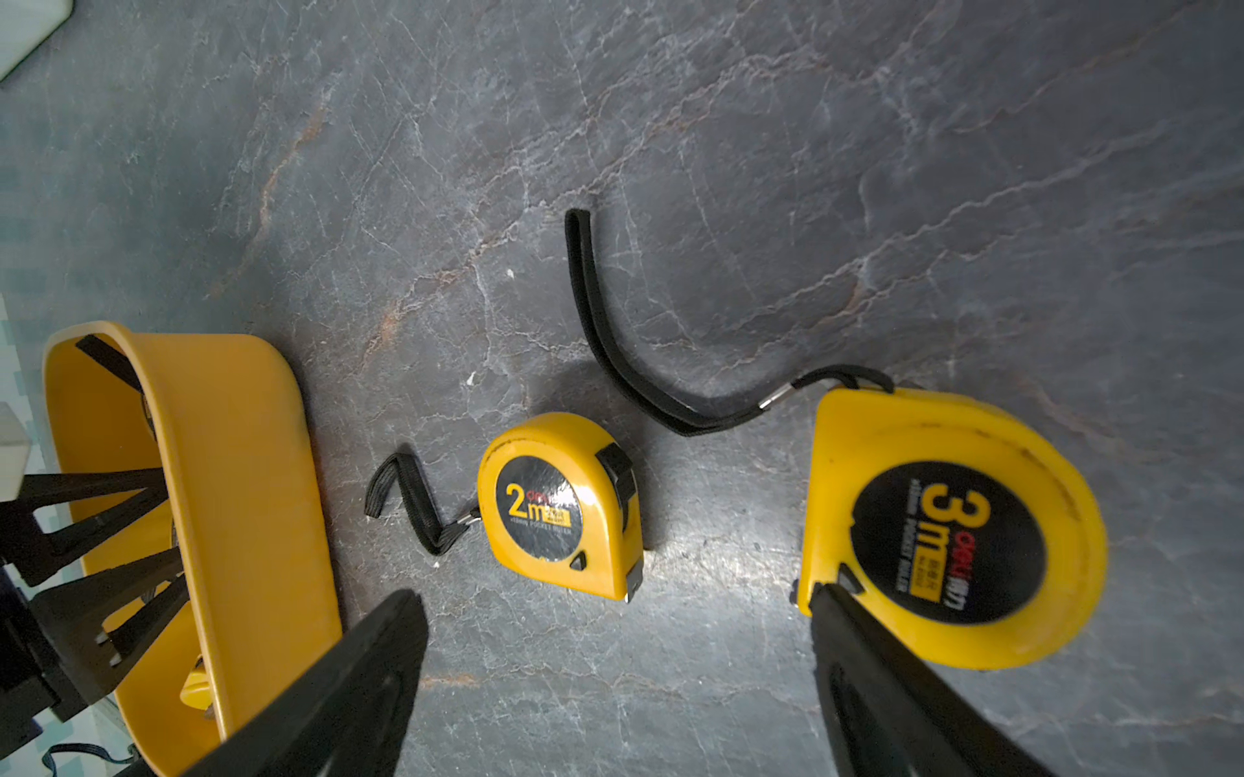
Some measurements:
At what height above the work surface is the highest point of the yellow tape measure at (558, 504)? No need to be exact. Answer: 3 centimetres.
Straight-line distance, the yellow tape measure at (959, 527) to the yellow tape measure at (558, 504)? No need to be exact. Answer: 11 centimetres.
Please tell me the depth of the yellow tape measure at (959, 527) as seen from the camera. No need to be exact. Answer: 10 centimetres.
